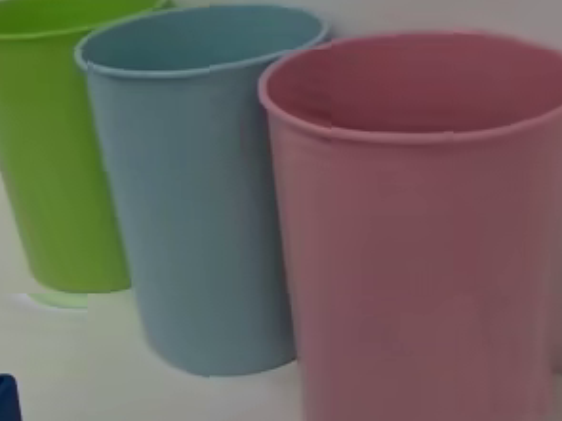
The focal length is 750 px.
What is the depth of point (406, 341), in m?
0.362
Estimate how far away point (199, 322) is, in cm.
49.5
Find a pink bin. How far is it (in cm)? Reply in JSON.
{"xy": [420, 216], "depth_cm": 32.7}
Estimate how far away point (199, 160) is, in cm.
43.8
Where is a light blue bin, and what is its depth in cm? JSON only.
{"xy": [181, 126], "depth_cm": 42.8}
